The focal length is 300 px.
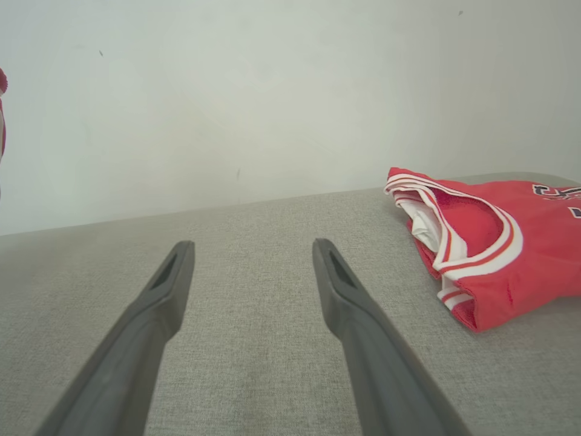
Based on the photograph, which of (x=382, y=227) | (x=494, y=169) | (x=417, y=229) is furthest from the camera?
(x=494, y=169)

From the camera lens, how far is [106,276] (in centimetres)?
28.5

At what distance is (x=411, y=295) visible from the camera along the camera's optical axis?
0.735ft

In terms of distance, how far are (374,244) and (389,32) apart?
0.36 meters

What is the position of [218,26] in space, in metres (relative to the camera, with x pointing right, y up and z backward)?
(-0.113, 0.297, -0.465)

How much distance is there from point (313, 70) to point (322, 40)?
0.04 meters

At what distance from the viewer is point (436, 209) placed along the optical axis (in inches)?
10.06

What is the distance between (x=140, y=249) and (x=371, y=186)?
1.383ft

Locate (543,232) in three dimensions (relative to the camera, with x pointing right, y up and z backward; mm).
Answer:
(190, -11, -232)

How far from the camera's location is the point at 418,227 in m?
0.27

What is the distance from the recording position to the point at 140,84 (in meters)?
0.50

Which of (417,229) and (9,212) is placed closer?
(417,229)

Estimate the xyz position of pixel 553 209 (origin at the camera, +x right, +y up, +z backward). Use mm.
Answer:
(217, 7, -256)

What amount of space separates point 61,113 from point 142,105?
6.33 inches

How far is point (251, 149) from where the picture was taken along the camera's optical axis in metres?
0.55

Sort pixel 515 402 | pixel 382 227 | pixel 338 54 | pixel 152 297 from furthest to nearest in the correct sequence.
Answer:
pixel 338 54 > pixel 382 227 > pixel 515 402 > pixel 152 297

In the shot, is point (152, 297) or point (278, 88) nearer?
point (152, 297)

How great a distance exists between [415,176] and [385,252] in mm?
95

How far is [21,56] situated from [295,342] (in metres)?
0.66

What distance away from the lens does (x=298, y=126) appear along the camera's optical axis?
20.91 inches

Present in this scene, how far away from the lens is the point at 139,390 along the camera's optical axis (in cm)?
5.9

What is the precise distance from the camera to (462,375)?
16.9 cm
